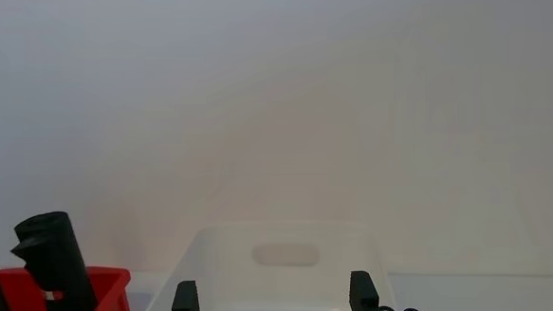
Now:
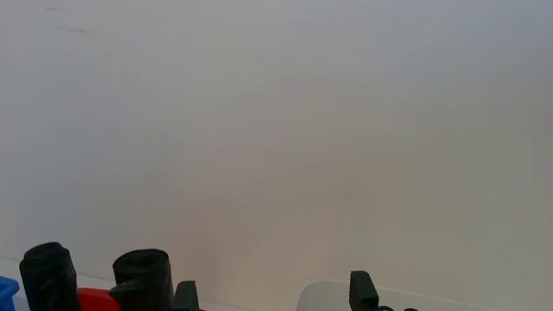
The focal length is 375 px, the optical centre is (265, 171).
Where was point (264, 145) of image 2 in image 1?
[156, 115]
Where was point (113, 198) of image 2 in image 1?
[28, 186]
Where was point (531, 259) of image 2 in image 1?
[391, 182]
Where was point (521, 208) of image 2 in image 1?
[374, 139]
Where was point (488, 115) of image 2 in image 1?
[332, 63]
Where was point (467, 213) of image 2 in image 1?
[334, 151]
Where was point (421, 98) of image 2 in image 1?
[277, 55]
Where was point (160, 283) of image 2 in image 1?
[63, 239]
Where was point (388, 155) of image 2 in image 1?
[261, 108]
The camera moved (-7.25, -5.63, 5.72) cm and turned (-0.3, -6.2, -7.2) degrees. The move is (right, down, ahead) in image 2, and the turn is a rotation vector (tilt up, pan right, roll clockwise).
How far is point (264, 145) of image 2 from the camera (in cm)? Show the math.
Same point in image 1: (156, 115)
Lens distortion: small
Corrected for the turn = (156, 115) rotated by (0.3, 6.2, 7.2) degrees = (206, 104)
Disparity in x = 206 - 264 = -58 px
Pixels from centre = 206 - 265 = -59 px
Depth = (focal length * move right - pixels from centre * move ahead) / disparity = (375 * (-7.25) - (-59) * 5.72) / (-58) = (-2718.75 - (-337.48)) / (-58) = -2381.27 / (-58) = 41.1 cm
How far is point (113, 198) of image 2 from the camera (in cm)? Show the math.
Same point in image 1: (28, 186)
Lens distortion: small
Corrected for the turn = (28, 186) rotated by (0.3, 6.2, 7.2) degrees = (81, 158)
Disparity in y = 158 - 198 = -40 px
Pixels from centre = 158 - 171 = -13 px
Depth = (focal length * move down - pixels from centre * move ahead) / disparity = (375 * (-5.63) - (-13) * 5.72) / (-40) = (-2111.25 - (-74.36)) / (-40) = -2036.89 / (-40) = 50.9 cm
